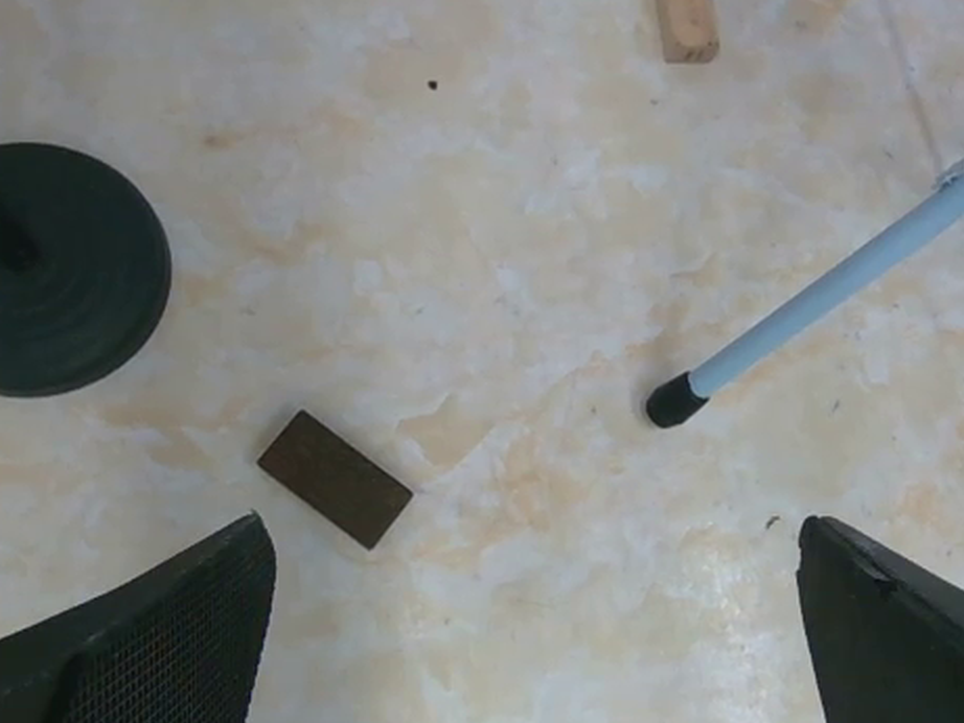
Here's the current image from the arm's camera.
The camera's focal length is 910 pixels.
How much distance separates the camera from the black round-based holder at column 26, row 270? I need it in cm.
Roughly 36.7 centimetres
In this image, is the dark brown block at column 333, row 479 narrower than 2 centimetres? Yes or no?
No
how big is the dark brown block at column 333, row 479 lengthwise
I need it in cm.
Roughly 6.0 centimetres
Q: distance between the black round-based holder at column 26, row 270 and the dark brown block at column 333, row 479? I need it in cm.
Roughly 15.1 centimetres
